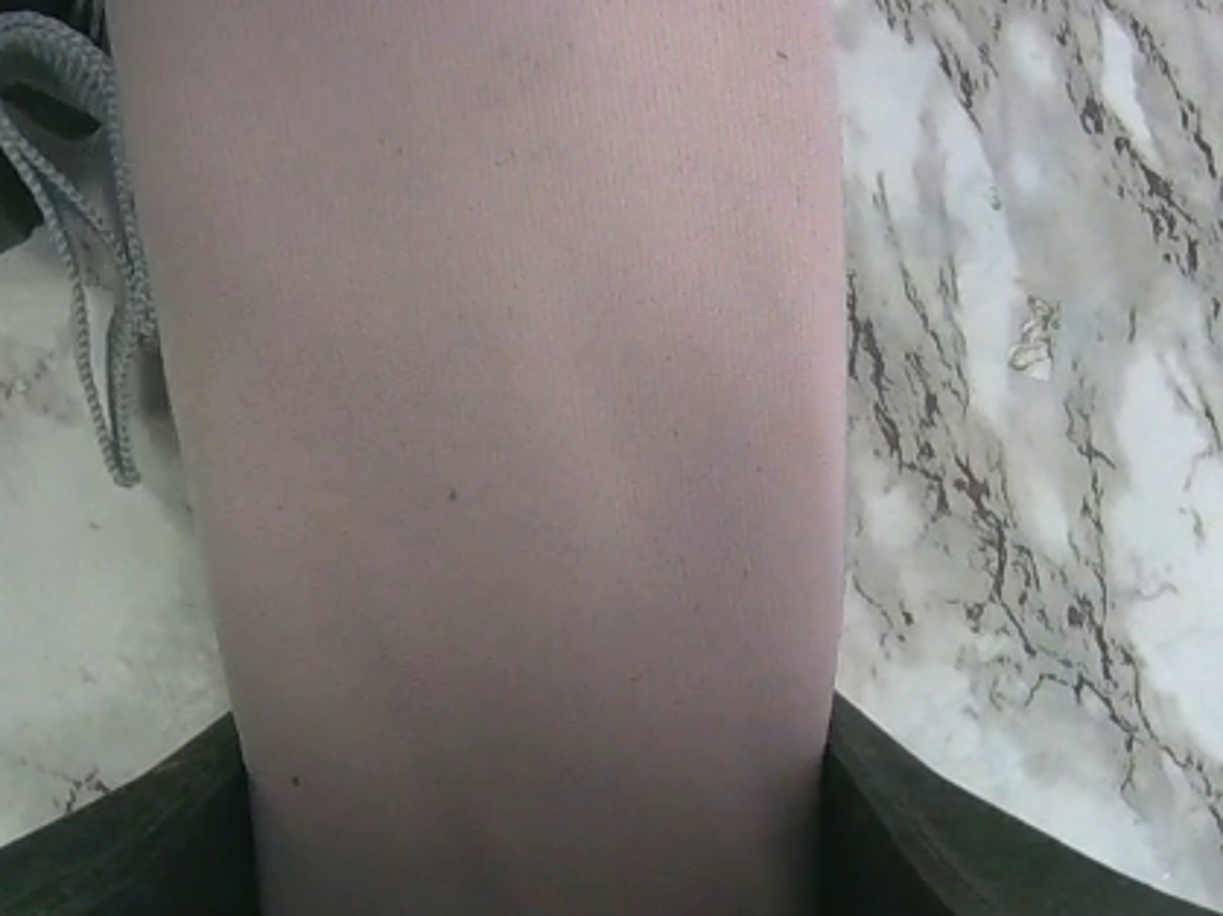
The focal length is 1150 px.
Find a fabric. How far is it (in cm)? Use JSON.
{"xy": [485, 121], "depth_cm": 9.8}
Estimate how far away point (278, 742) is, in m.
0.109
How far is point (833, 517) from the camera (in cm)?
11.2
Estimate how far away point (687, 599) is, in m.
0.106
